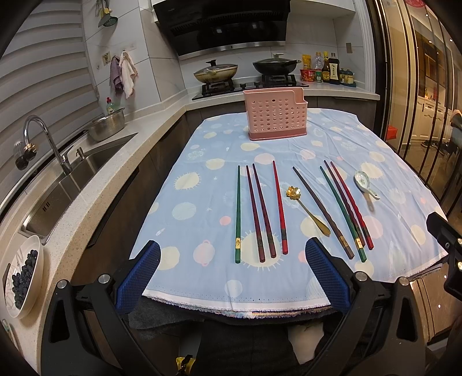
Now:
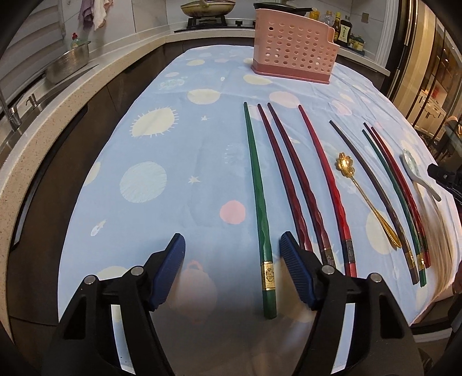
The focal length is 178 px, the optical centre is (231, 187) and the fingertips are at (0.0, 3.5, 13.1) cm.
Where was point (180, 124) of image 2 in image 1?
[202, 182]
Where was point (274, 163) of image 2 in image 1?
[249, 198]
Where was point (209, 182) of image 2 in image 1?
[216, 209]
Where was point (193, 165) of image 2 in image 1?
[208, 202]
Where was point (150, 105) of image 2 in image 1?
[183, 170]
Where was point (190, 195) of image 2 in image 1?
[207, 215]
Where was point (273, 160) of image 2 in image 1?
[248, 197]
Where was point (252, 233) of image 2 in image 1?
[233, 228]
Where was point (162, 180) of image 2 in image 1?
[194, 210]
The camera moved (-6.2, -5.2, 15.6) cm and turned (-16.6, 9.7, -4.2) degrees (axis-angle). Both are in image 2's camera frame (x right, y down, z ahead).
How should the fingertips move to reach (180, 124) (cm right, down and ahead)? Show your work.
In image 1: (202, 182)
Lens distortion: too large to triangulate
Depth ≈ 19.8 cm
Right of the camera ≈ -6.1 cm
Down from the camera ≈ -7.5 cm
Offset = (right, down, depth) − fingertips = (-6.1, -7.5, 19.8) − (0.0, 3.5, 13.1) = (-6.1, -11.0, 6.7) cm
Between the fingers? no
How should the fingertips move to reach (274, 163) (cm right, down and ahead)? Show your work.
In image 1: (249, 198)
Lens distortion: small
Corrected for the turn = (249, 198) rotated by (16.6, -9.7, 4.2) degrees = (220, 146)
Shift in x = 220 − 274 = -54 px
Pixels from centre = 220 − 231 = -11 px
Depth = (focal length × move right − pixels from centre × move ahead) / shift = (178 × (-6.2) − (-11) × 15.6) / (-54) = (-1103.6 − (-171.6)) / (-54) = -932 / (-54) = 17.3 cm
Right of the camera = (x − centre x) × depth / focal length = (274 − 231) × 17.3 / 178 = 4.2 cm
Down from the camera = (y − centre y) × depth / focal length = (163 − 187) × 17.3 / 178 = -2.3 cm
Offset = (right, down, depth) − fingertips = (4.2, -2.3, 17.3) − (0.0, 3.5, 13.1) = (4.2, -5.8, 4.2) cm
Between the fingers? no
